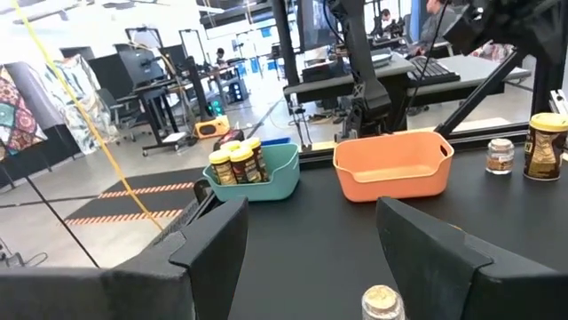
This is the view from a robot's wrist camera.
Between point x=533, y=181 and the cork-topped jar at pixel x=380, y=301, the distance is 415 millimeters.
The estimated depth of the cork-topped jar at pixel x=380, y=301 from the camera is 278 millimeters.
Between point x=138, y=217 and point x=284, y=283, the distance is 2533 millimeters.
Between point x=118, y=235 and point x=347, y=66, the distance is 2252 millimeters.
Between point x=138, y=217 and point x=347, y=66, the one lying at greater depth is point x=138, y=217.
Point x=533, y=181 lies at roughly 495 millimeters from the camera.
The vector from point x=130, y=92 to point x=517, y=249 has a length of 4646 millimeters.
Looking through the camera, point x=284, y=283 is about 405 millimeters away.
